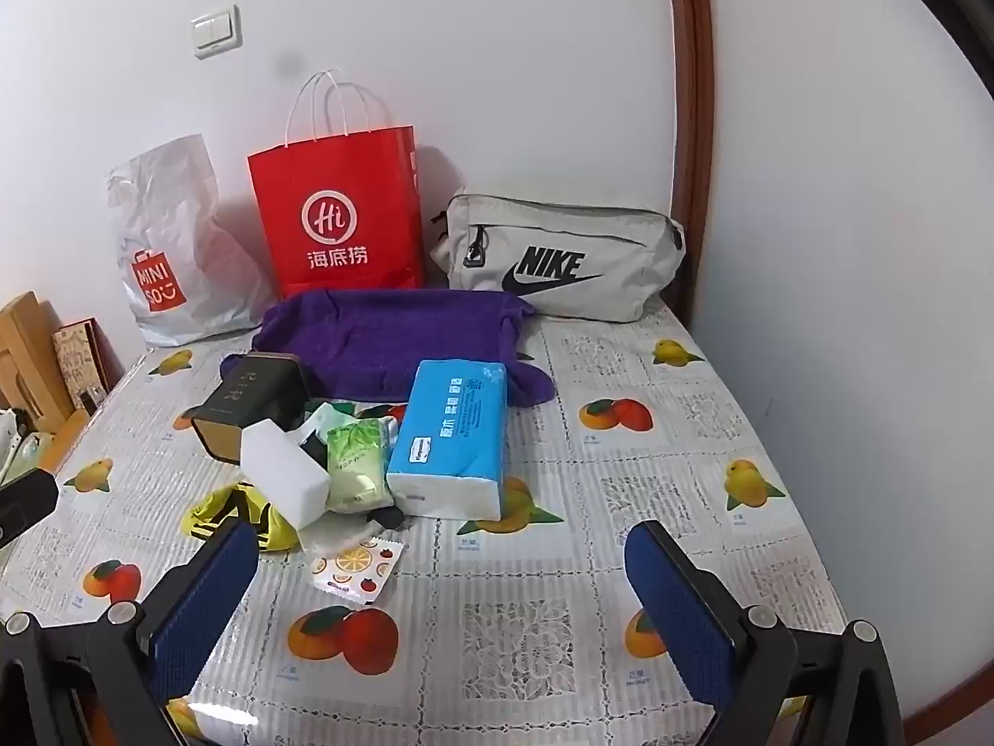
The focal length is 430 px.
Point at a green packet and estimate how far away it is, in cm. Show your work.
Pixel: (357, 447)
Endpoints: (353, 422), (360, 512)
Apparent size = √((360 − 353)² + (512 − 422)²) = 90 px
True size ≈ 7.8 cm
Distance from the camera = focal length × true size ÷ apparent size = 430 × 7.8 ÷ 90 = 37.3 cm
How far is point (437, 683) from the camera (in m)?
0.243
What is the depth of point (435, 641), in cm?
27.0
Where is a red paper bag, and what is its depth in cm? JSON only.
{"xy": [337, 200], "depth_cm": 55.8}
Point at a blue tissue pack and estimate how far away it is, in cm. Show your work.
Pixel: (446, 460)
Endpoints: (398, 436), (503, 441)
Apparent size = √((503 − 398)² + (441 − 436)²) = 105 px
True size ≈ 8.7 cm
Distance from the camera = focal length × true size ÷ apparent size = 430 × 8.7 ÷ 105 = 35.6 cm
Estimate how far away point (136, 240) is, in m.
0.487
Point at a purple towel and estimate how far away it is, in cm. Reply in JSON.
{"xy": [361, 346], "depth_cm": 57.1}
